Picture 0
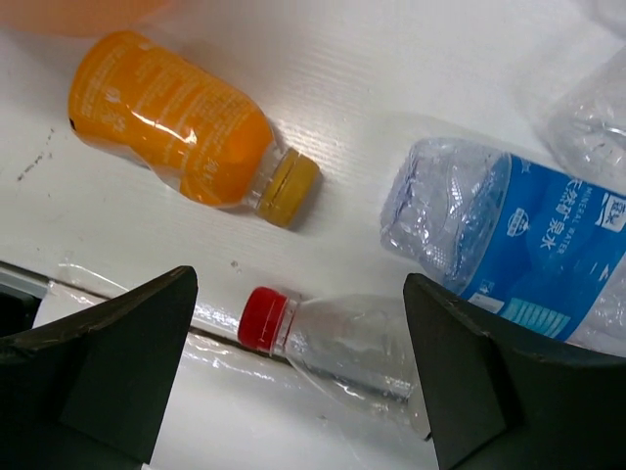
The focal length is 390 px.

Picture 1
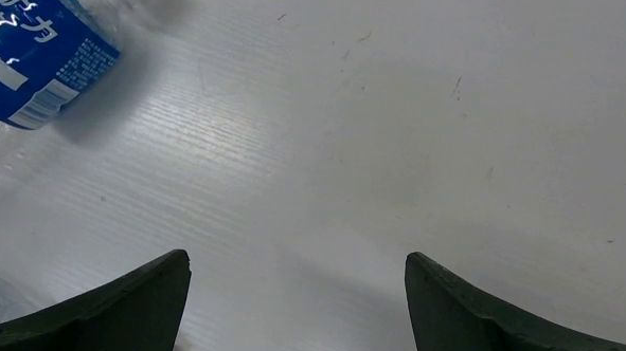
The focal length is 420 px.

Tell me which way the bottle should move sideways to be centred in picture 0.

right

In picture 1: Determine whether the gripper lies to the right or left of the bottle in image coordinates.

right

